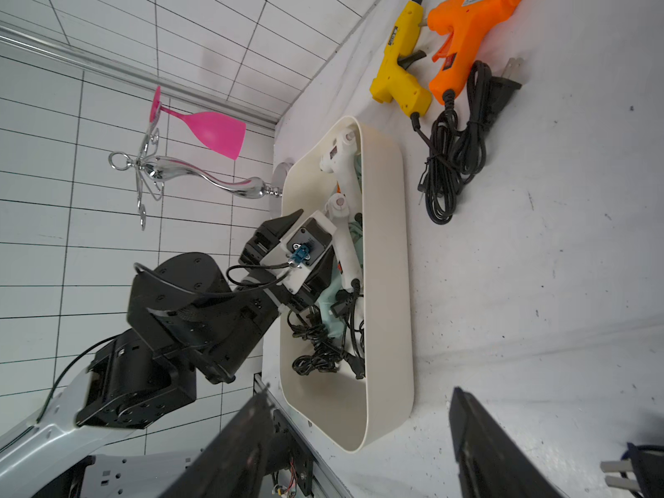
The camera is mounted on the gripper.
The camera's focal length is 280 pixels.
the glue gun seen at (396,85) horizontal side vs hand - Right
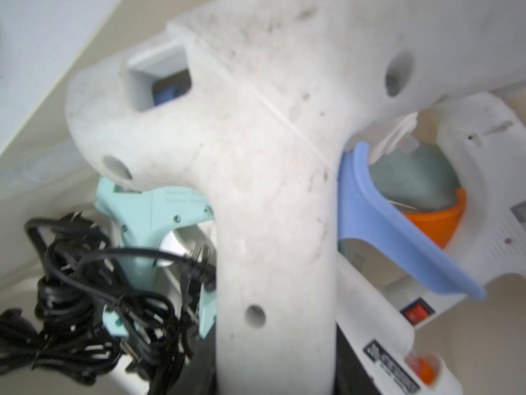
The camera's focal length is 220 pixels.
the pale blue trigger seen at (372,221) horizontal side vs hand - Right
